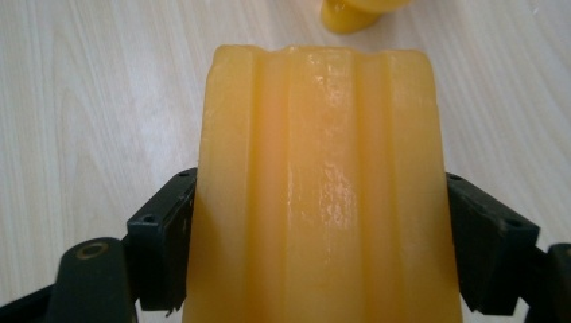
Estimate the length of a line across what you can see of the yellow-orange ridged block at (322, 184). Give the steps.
Actual size ≈ 6.3 cm
Endpoints: (198, 184), (445, 184)
Apparent size = 445 - 198 = 247 px
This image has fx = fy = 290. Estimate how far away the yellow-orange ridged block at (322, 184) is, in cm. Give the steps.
Distance = focal length * actual size / apparent size = 290 * 6.3 / 247 = 7.4 cm
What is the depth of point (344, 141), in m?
0.073
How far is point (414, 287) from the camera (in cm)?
6.8
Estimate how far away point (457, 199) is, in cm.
7.3
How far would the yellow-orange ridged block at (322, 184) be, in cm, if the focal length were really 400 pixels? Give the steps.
Distance = focal length * actual size / apparent size = 400 * 6.3 / 247 = 10.2 cm
